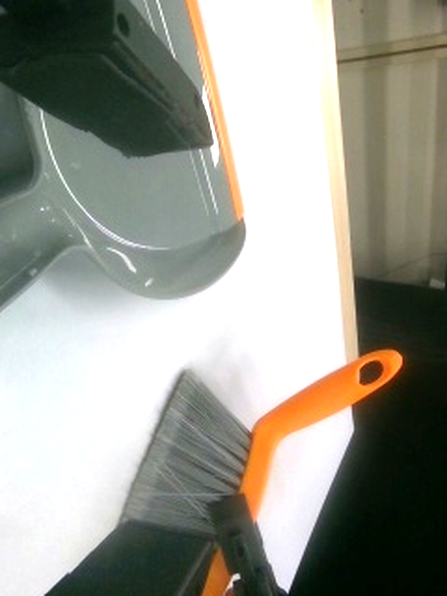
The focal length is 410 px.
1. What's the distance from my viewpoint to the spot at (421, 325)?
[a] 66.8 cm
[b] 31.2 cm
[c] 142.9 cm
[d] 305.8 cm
[c] 142.9 cm
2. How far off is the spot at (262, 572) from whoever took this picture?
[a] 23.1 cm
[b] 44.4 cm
[a] 23.1 cm
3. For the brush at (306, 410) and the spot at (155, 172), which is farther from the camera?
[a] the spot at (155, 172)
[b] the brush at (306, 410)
[b] the brush at (306, 410)
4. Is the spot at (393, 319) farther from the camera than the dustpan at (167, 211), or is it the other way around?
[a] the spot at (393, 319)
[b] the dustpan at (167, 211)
[a] the spot at (393, 319)
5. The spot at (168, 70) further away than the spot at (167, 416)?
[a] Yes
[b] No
[b] No
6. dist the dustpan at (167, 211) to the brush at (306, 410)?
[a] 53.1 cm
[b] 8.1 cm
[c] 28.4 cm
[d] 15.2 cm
[d] 15.2 cm
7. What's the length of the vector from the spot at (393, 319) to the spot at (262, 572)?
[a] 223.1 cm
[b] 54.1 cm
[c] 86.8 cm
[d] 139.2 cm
[d] 139.2 cm
